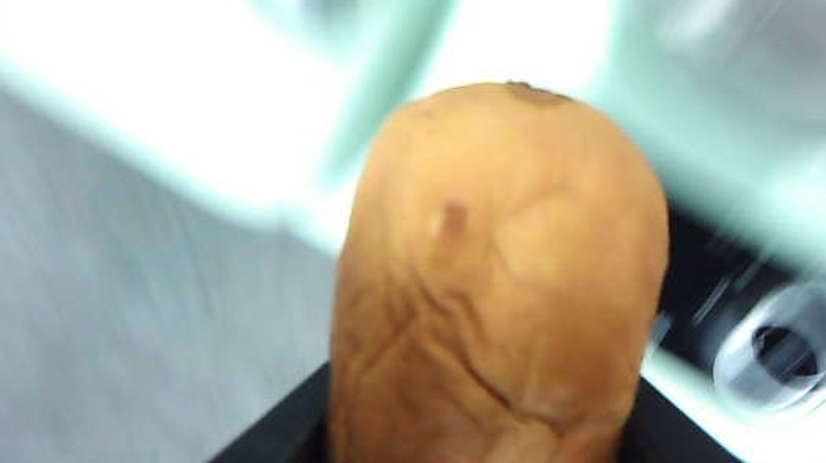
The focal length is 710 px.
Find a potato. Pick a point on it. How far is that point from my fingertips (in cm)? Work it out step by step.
Where the fingertips would meet: at (470, 374), depth ~ 12.3 cm
Potato: at (506, 253), depth ~ 8.9 cm
Forward = object depth - fingertip depth = 8.9 - 12.3 = -3.4 cm
Right of the fingertips ~ 0.4 cm
Down from the fingertips ~ -2.4 cm
Distance = sqrt(forward**2 + right**2 + down**2) = sqrt((-3.4)**2 + 0.4**2 + (-2.4)**2) = 4.2 cm
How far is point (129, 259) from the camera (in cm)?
30.8
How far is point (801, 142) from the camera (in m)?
0.215
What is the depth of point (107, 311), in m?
0.312
